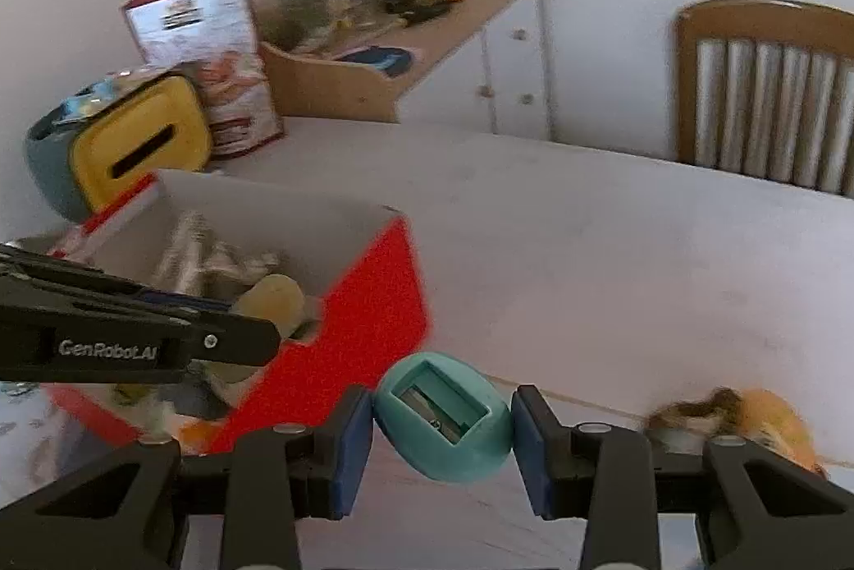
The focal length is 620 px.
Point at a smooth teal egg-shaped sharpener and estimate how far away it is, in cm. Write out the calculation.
Pixel: (445, 418)
Opposite edges: (393, 366), (496, 469)
Span in pixels = sqrt((496 - 393)^2 + (469 - 366)^2) = 146 px
Real span: about 3.3 cm
Depth = focal length * real span / span in pixels = 620 * 3.3 / 146 = 14.0 cm
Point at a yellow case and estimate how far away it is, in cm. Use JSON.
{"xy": [157, 126], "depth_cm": 62.8}
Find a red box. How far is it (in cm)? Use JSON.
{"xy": [363, 288], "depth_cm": 37.1}
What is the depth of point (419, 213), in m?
0.588
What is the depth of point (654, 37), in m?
1.121
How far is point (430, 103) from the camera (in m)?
0.838
